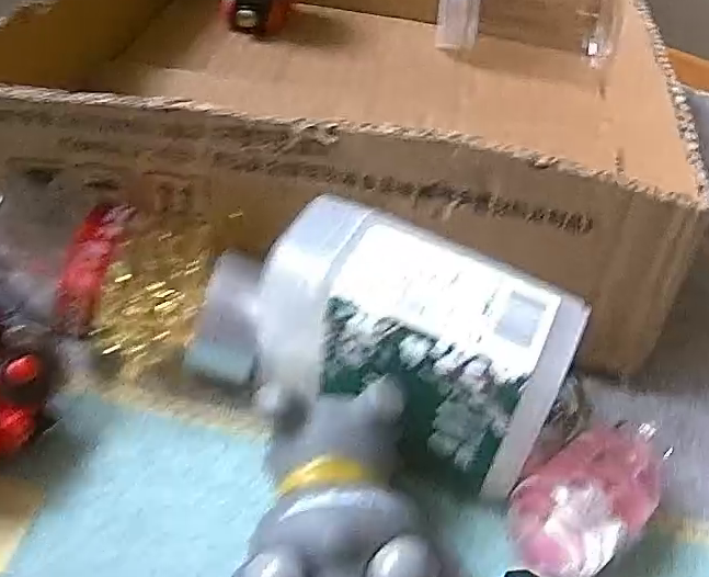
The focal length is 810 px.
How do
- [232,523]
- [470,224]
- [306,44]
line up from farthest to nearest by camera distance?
[306,44]
[470,224]
[232,523]

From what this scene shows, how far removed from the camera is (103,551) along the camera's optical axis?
8.33 inches

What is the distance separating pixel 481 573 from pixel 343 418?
0.063 metres

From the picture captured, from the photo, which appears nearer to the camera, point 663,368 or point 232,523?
point 232,523

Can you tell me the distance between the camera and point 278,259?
0.216 meters

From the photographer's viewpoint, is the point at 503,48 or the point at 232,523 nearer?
the point at 232,523

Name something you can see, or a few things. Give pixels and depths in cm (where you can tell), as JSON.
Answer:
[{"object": "cardboard box", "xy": [370, 191], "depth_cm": 24.2}, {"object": "clear jar", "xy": [529, 4]}]

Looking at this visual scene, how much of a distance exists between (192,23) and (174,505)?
28.3cm

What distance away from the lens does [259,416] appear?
9.95 inches

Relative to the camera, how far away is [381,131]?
0.229 m

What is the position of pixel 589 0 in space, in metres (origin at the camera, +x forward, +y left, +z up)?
(0.422, -0.133, 0.160)

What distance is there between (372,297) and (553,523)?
0.262 ft

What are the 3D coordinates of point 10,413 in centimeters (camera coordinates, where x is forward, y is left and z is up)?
(21.7, 9.8, -3.5)

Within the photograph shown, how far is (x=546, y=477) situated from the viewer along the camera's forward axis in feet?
0.713

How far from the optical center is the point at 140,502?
0.225 meters

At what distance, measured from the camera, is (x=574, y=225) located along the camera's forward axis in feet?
0.777

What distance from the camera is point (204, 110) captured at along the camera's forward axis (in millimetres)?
232

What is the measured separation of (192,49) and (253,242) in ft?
0.574
